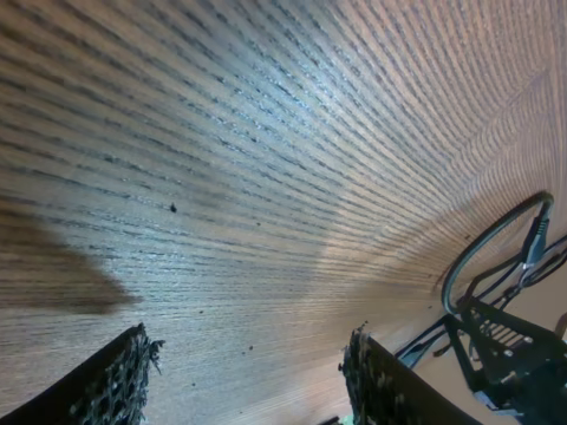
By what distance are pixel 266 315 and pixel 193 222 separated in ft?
0.252

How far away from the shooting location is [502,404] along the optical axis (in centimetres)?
37.8

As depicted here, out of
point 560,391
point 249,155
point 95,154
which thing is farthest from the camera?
point 560,391

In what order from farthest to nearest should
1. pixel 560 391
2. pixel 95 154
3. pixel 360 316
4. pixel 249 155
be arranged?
1. pixel 560 391
2. pixel 360 316
3. pixel 249 155
4. pixel 95 154

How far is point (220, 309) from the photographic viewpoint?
12.5 centimetres

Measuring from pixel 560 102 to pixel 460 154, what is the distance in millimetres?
59

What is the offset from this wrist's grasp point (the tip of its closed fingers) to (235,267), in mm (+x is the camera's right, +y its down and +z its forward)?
(-6, -18, 16)

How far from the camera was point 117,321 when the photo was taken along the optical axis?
0.097 metres

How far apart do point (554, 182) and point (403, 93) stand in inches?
9.08

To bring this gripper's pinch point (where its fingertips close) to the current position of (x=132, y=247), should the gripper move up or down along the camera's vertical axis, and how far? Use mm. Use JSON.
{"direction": "up", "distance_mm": 27}

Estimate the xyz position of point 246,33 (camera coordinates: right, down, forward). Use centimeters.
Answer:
(-0.6, -2.9, 6.1)

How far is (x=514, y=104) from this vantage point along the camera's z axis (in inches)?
5.52

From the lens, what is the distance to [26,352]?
0.277 feet

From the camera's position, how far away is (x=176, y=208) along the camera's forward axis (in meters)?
0.079

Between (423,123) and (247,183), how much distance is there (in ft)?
0.191

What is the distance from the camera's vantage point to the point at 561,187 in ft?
0.971

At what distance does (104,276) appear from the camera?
8.2 centimetres

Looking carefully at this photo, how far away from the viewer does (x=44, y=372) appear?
0.094 meters

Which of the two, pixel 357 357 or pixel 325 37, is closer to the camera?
pixel 325 37

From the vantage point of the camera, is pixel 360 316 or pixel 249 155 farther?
pixel 360 316

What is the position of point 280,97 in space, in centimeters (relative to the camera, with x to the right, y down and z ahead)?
(-0.1, -2.2, 7.5)

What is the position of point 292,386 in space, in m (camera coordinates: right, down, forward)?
(0.006, 0.126, 0.276)

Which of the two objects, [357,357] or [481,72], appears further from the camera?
[481,72]

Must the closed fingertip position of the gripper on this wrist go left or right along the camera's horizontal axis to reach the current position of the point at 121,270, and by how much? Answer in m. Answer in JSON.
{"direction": "left", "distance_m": 0.028}

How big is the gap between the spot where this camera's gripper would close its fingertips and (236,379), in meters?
0.108

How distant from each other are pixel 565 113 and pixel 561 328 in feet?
1.063

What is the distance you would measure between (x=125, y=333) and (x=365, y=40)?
8.0cm
